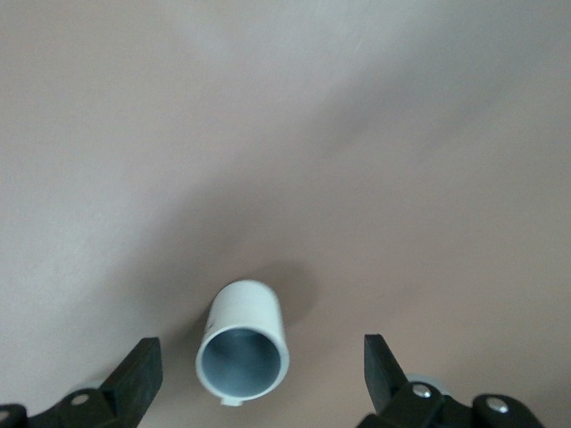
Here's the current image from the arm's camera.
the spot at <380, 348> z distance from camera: 13.3 centimetres.
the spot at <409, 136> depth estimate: 36.4 centimetres.
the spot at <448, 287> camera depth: 41.9 centimetres.
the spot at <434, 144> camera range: 36.9 centimetres.
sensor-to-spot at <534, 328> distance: 44.4 centimetres.
